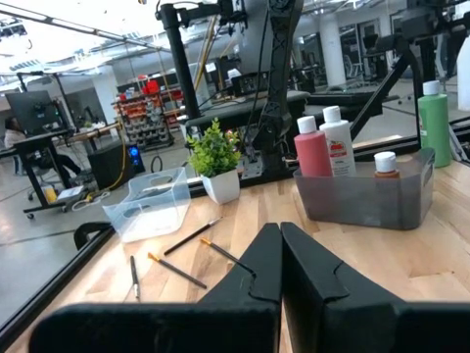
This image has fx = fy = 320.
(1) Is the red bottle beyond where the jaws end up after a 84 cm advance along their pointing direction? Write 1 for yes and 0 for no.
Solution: 0
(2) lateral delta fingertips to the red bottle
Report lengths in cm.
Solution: Right: 8.5 cm.
